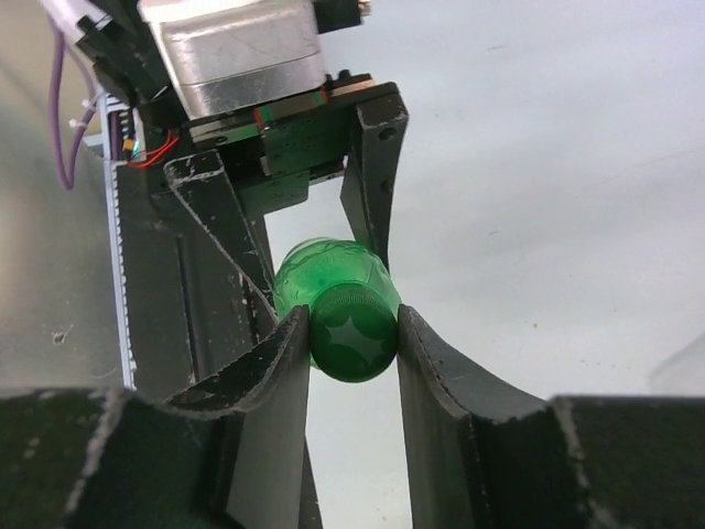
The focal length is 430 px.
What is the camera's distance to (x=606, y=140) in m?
0.484

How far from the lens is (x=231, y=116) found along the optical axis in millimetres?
175

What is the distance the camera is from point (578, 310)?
1.430 ft

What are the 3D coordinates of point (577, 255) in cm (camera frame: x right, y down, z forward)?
(23.2, -1.3, 45.0)

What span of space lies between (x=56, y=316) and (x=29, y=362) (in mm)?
48

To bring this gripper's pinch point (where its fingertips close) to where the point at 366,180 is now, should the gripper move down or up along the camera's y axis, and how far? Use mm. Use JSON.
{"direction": "up", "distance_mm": 57}

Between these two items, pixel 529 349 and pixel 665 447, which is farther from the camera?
pixel 529 349

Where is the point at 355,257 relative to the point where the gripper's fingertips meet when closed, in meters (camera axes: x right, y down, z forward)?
(0.000, -0.021, 0.036)

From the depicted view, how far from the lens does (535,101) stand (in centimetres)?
49.6

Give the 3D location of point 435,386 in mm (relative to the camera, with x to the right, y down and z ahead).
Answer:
(15, 22, 81)

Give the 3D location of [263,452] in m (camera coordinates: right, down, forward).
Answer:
(-0.016, 0.032, 0.075)

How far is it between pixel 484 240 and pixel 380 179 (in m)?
0.278

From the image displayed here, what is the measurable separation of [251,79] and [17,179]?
48.9 centimetres

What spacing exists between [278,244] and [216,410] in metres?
0.395

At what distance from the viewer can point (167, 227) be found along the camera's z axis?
0.450m

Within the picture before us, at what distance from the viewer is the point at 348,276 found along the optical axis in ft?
0.553

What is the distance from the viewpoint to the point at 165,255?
443mm

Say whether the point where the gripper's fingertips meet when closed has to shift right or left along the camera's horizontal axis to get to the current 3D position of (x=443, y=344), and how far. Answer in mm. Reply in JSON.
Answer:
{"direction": "right", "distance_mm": 23}

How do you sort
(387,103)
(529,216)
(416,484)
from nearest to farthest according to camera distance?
1. (416,484)
2. (387,103)
3. (529,216)

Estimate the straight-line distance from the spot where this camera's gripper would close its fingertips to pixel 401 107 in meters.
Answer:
0.090

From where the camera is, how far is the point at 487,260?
0.448 m

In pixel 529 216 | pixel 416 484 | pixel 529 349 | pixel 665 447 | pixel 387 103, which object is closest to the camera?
pixel 665 447

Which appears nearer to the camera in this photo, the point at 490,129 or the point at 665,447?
the point at 665,447

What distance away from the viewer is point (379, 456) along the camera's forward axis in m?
0.402

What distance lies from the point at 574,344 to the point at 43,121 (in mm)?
626

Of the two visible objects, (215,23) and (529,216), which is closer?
(215,23)

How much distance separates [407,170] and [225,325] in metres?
0.252
